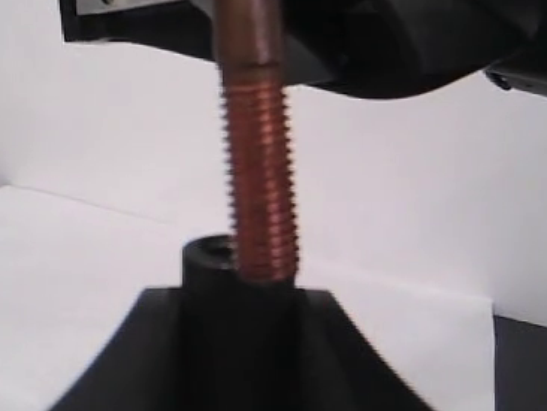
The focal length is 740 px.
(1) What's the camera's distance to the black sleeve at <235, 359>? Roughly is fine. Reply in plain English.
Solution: From the lens, the black sleeve at <235, 359> is about 11 centimeters away.
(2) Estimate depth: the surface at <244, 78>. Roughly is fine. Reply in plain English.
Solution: The range from the camera to the surface at <244, 78> is 10 centimeters.
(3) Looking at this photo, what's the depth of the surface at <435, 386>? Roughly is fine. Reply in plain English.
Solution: The camera sees the surface at <435, 386> at a depth of 63 centimeters.
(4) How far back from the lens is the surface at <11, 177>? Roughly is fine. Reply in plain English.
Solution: From the viewpoint of this photo, the surface at <11, 177> is 89 centimeters away.
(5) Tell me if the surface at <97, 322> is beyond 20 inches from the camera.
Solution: Yes.
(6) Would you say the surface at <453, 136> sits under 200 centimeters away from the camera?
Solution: Yes.
